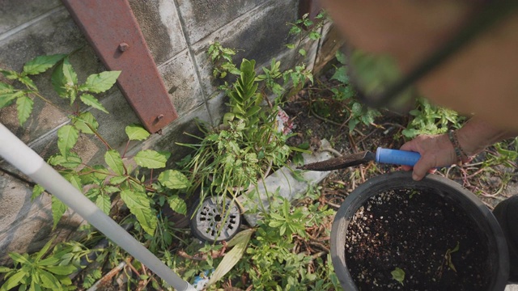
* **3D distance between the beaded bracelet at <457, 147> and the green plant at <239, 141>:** 424 mm
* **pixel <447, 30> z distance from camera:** 288 mm
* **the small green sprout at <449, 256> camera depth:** 748 mm
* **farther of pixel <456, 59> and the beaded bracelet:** The beaded bracelet
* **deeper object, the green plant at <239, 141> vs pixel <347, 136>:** Pixel <347, 136>
